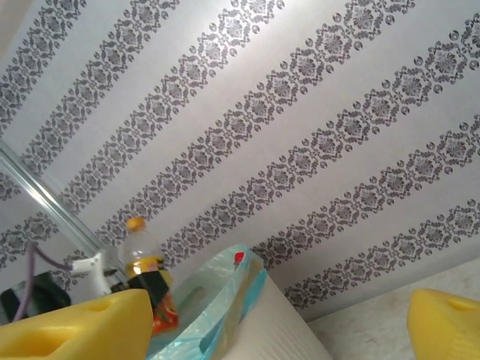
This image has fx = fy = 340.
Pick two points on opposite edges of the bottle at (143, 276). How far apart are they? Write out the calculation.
Real size ≈ 5.8 cm
Endpoints: (128, 283), (163, 269)
Size in pixels = sqrt((163 - 128)^2 + (283 - 269)^2) = 38 px
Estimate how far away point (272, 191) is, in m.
0.723
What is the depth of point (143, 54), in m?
0.675
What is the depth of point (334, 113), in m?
0.619
